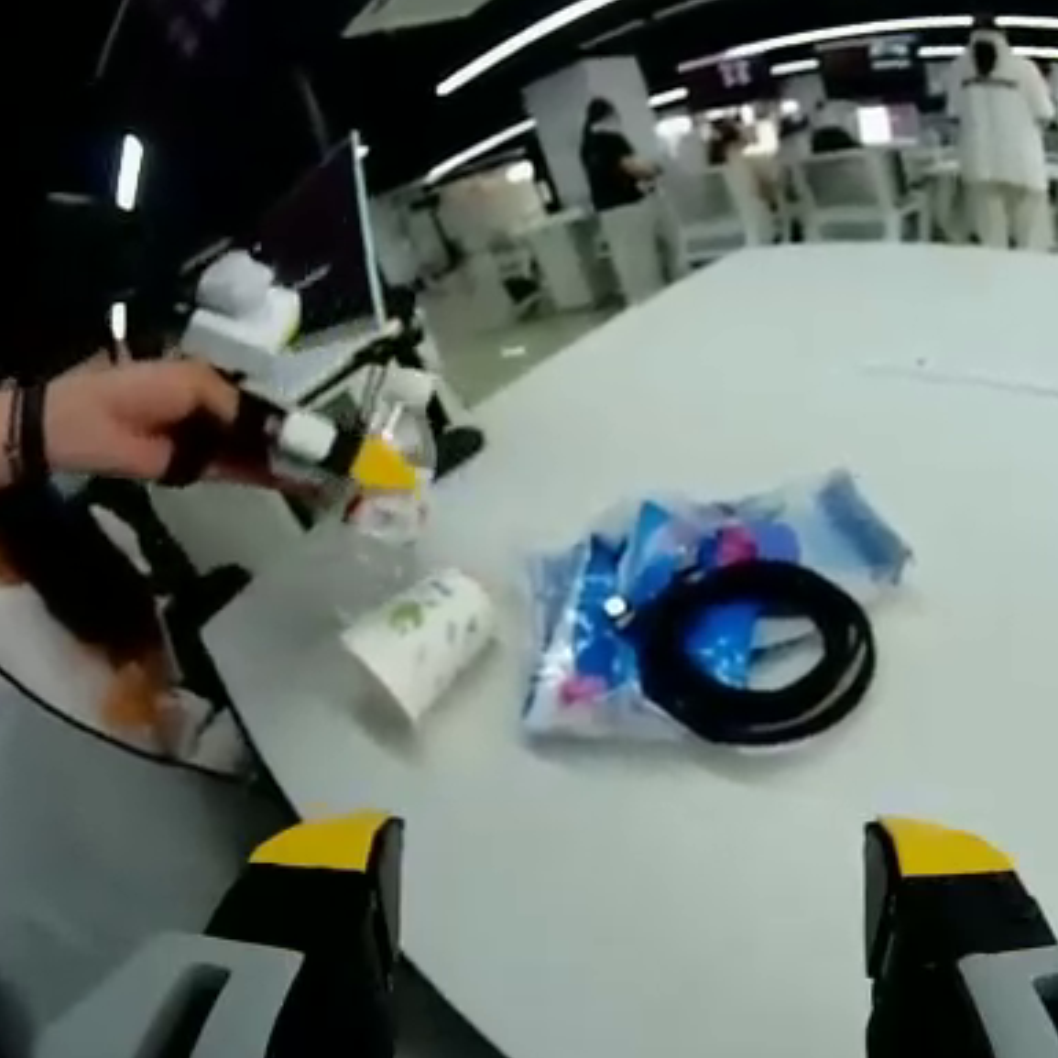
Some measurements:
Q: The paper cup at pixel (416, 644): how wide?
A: The paper cup at pixel (416, 644): about 5.6 centimeters.
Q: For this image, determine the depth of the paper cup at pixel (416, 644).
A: 29.4 centimeters from the camera.
